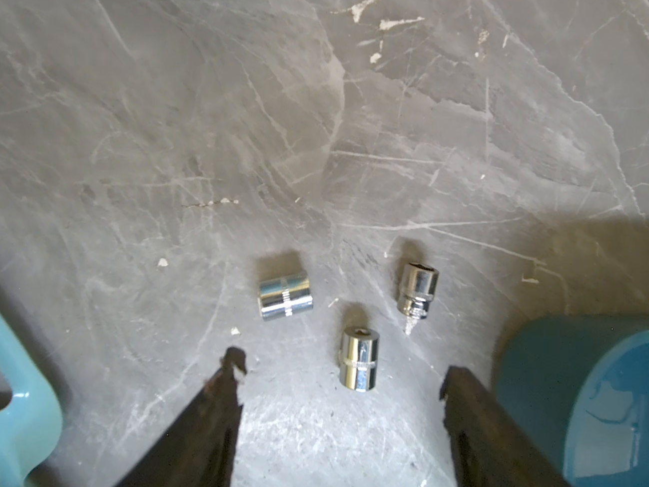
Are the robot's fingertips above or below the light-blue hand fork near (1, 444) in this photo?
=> Above
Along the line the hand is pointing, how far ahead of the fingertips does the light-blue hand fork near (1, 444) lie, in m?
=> 0.023 metres
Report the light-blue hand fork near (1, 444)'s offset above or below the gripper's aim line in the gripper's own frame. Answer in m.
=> Down 0.069 metres
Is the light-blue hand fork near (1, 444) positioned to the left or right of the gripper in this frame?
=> Left
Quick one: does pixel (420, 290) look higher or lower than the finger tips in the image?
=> Higher
